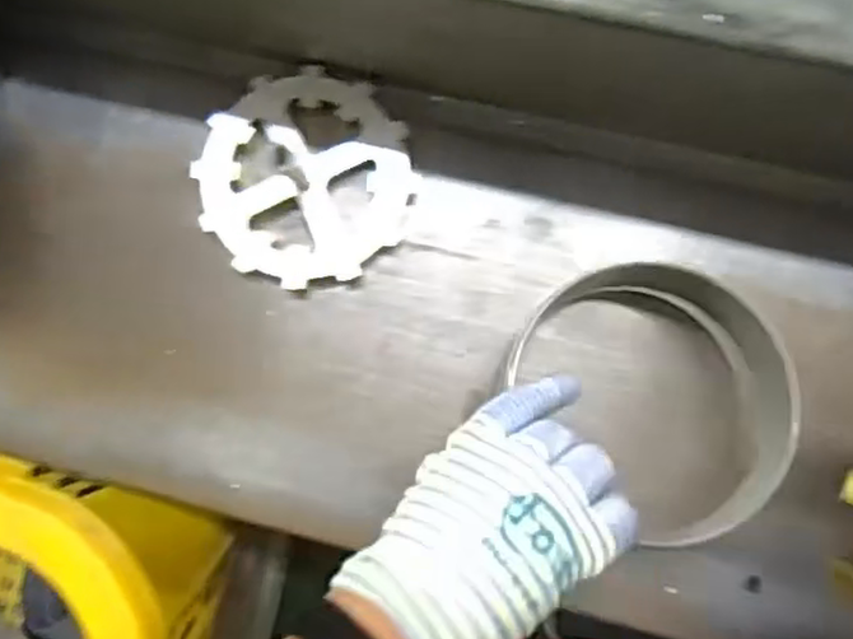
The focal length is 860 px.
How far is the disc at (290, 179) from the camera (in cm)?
49.1
